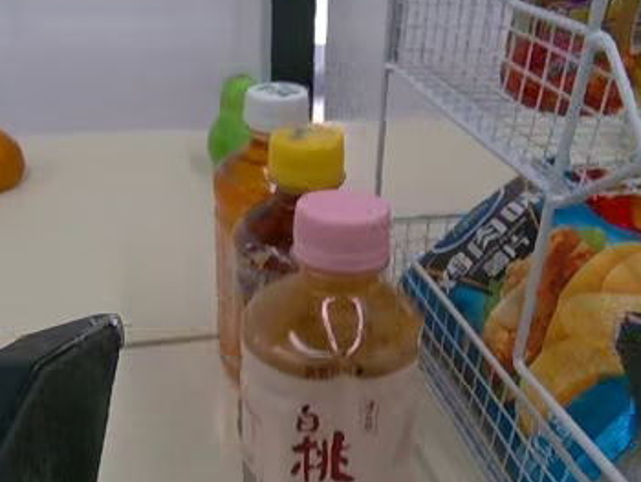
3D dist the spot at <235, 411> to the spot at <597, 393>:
17.4 centimetres.
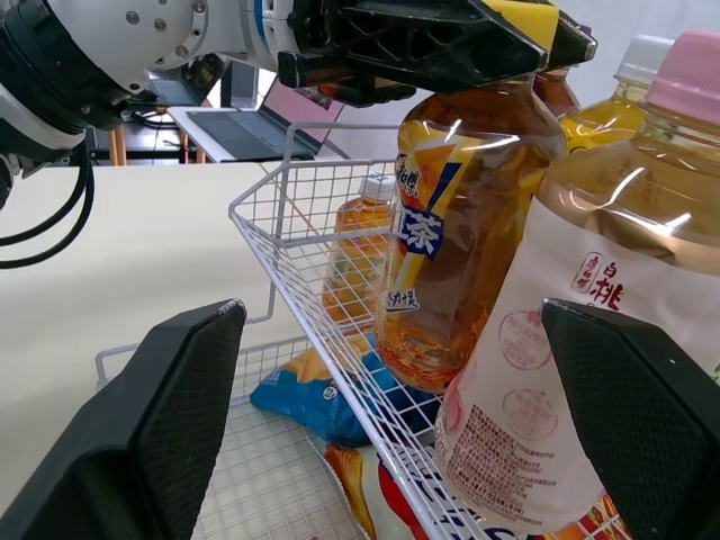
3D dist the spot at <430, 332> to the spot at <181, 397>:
14.4 centimetres.
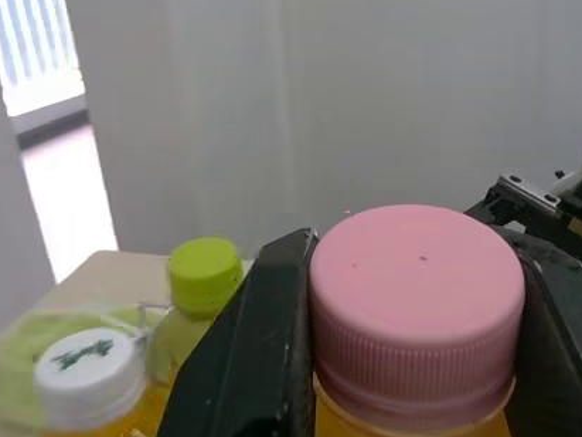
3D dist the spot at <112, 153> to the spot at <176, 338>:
82.3 centimetres.
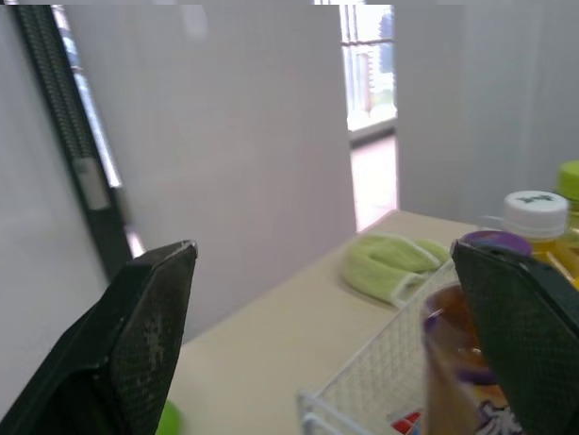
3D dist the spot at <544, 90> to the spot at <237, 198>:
73.2 centimetres.
